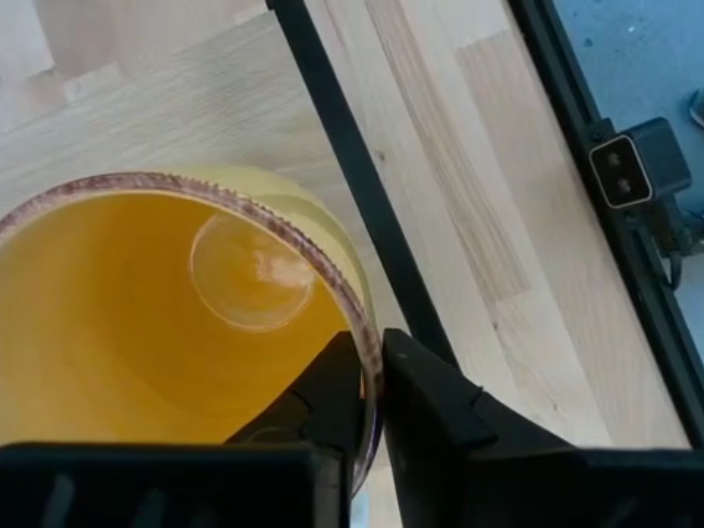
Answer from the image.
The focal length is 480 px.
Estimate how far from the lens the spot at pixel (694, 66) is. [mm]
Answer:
1056
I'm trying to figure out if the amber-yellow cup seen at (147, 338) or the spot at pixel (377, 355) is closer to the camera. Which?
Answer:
spot at pixel (377, 355)
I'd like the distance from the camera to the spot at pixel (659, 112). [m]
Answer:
1.053
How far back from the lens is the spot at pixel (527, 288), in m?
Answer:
0.348
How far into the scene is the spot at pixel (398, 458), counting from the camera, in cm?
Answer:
8.6
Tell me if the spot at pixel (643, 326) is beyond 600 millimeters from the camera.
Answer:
No.
